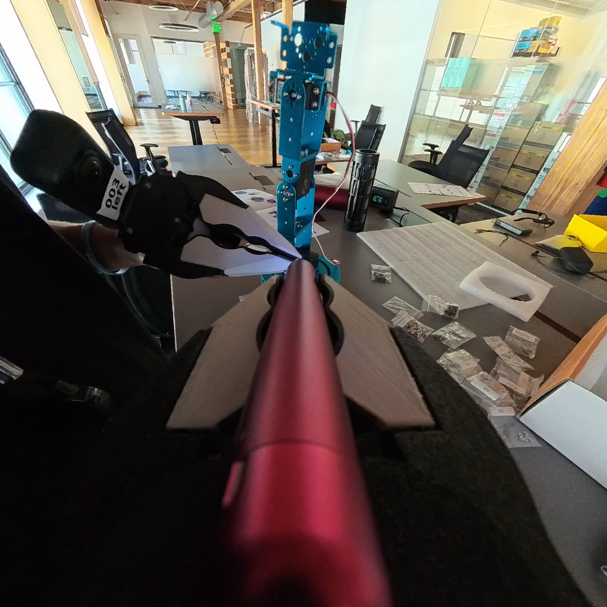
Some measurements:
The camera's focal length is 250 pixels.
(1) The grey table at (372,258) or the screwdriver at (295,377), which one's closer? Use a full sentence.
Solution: Weighing the screwdriver at (295,377) against the grey table at (372,258) for camera distance, the nearer is the screwdriver.
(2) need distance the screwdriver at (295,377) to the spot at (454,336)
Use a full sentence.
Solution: The direct distance between the screwdriver at (295,377) and the spot at (454,336) works out to 41.3 centimeters.
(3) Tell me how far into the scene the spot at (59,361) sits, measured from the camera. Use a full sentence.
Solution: The distance from the camera to the spot at (59,361) is 17.4 centimeters.
